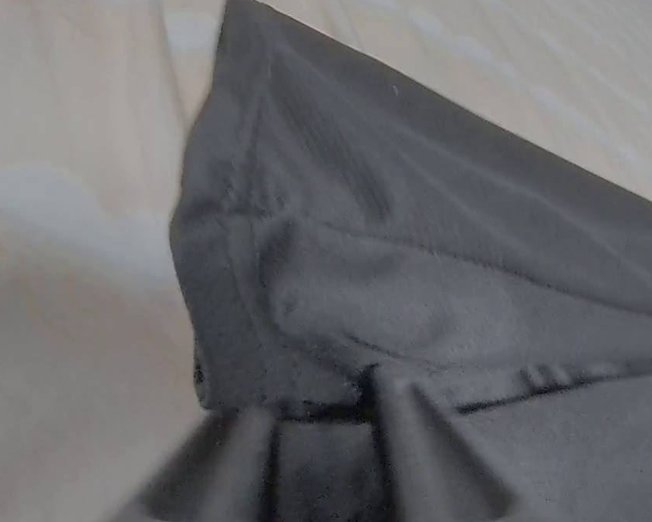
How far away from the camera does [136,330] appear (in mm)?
82

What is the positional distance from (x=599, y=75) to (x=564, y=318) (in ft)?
0.73

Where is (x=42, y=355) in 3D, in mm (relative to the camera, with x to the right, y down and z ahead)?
(-57, 21, 72)

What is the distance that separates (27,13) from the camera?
0.09 meters

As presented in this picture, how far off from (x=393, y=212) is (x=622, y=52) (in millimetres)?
389

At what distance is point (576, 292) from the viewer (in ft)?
0.53

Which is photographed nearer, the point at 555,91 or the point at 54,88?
the point at 54,88

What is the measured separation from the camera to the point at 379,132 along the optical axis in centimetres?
13.4

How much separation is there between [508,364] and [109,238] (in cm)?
13.1

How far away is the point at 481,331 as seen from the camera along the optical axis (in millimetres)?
132

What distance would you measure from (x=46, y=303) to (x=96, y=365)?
1.6 centimetres

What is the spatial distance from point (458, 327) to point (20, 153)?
13.3 centimetres

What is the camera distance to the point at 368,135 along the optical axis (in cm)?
13.2

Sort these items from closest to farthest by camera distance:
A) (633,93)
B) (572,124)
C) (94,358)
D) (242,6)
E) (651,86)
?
(94,358), (242,6), (572,124), (633,93), (651,86)

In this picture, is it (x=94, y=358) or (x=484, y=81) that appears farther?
(x=484, y=81)

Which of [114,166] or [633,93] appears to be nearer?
[114,166]

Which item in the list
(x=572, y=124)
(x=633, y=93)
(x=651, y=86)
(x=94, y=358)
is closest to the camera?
(x=94, y=358)

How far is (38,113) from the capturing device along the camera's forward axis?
0.08 m

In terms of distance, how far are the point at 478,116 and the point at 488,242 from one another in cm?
5.9

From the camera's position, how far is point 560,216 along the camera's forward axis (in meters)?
0.17

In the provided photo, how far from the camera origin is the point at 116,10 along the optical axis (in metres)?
0.10

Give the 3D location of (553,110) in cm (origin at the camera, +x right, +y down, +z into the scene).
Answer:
(12.8, -7.9, 19.2)

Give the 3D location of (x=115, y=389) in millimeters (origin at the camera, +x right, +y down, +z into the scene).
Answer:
(-42, 28, 77)
